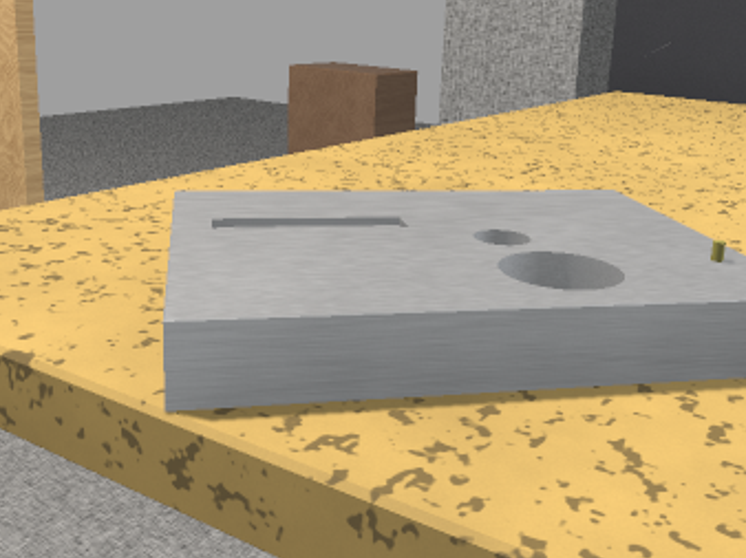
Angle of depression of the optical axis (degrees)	18 deg
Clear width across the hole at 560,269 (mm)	42 millimetres
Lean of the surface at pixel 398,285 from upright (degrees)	90 deg
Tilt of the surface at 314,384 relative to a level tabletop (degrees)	90 deg
